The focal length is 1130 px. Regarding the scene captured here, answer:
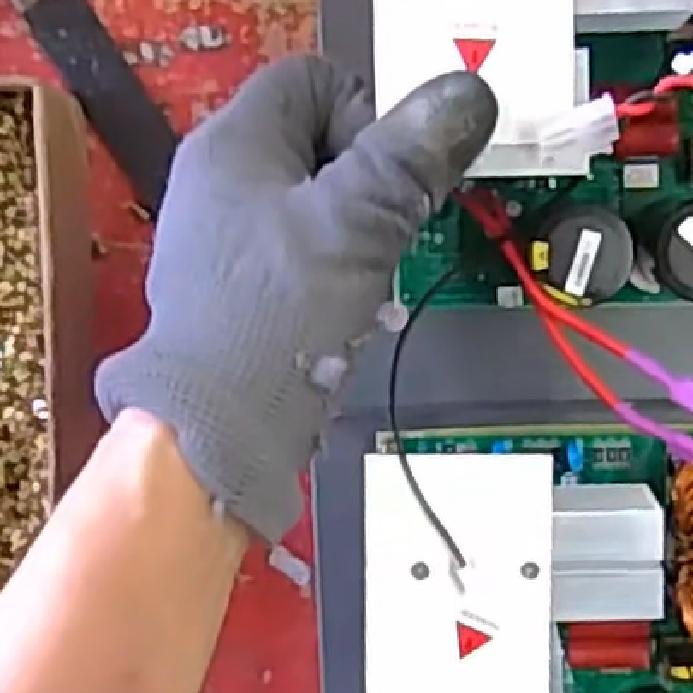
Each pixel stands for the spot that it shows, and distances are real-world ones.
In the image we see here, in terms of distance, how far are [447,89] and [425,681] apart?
6.35 inches

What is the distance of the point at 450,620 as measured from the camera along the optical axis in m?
0.312

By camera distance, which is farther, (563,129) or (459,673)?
(459,673)

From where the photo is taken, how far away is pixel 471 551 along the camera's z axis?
0.308 metres

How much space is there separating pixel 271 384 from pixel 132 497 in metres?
0.040

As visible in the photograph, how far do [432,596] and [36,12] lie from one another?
0.971 feet

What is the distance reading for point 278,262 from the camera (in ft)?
0.888

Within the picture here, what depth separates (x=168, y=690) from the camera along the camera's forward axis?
26.9 centimetres

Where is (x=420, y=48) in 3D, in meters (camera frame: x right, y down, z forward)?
(0.020, -0.077, 0.297)

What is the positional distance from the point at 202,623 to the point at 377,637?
0.191ft

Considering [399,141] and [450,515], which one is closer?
[399,141]

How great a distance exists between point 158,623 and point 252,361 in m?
0.064

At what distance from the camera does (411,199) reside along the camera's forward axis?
10.99 inches

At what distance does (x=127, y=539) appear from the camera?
260 millimetres

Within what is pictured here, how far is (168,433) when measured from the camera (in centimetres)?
26.4

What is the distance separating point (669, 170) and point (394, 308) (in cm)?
10.1

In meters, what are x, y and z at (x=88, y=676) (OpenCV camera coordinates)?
(-0.057, 0.073, 0.255)

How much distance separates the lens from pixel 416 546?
310mm

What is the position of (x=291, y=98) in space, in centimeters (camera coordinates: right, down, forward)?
(-1.4, -6.6, 31.0)

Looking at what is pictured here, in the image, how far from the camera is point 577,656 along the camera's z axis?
35.9 cm
